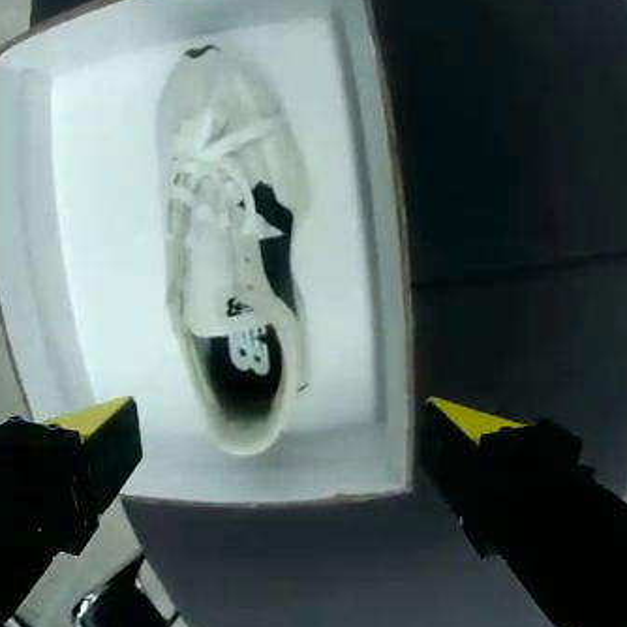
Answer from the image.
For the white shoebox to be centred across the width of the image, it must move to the right.
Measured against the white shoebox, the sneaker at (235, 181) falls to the right in the image.
